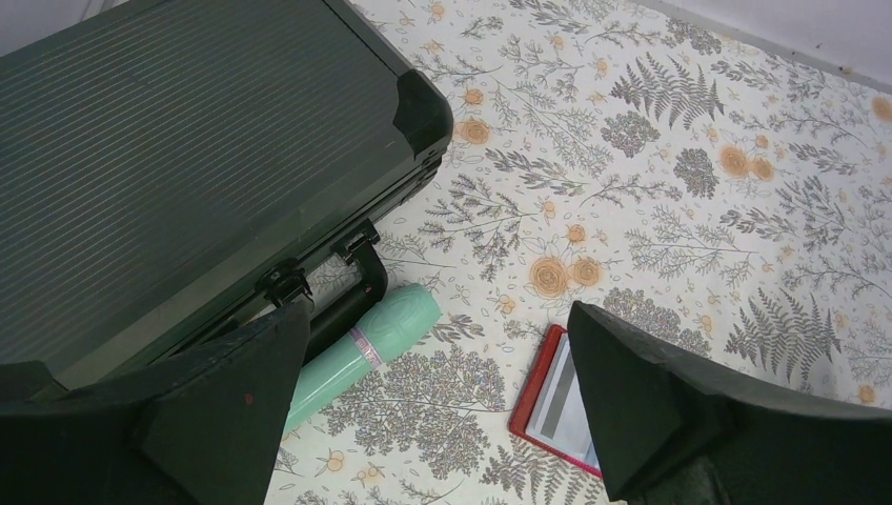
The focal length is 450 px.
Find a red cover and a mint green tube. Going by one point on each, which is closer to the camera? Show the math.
Red cover: pixel (525, 407), depth ≈ 38.9 cm
Mint green tube: pixel (401, 318), depth ≈ 34.7 cm
Comparison: 34.7 < 38.9
Closer to the camera: mint green tube
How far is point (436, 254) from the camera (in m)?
0.410
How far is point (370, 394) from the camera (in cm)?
36.8
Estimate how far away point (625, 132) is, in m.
0.497
